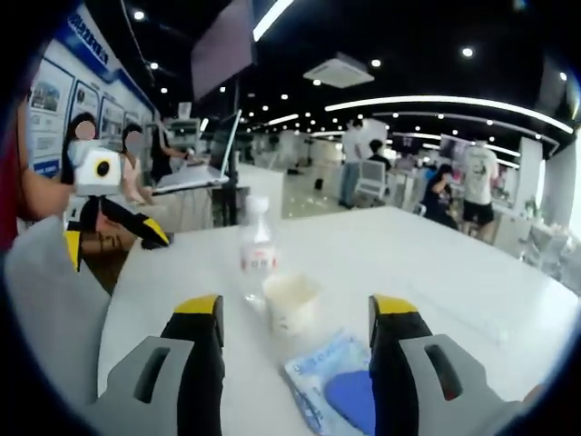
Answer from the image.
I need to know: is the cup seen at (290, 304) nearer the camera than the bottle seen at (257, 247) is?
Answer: yes
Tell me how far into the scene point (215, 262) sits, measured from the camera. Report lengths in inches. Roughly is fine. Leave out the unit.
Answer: 16
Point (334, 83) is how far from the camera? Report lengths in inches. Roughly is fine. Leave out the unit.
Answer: 118
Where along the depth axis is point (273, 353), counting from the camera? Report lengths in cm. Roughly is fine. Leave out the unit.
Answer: 20
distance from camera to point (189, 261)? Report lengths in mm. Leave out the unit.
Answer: 386
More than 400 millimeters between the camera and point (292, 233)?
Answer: yes
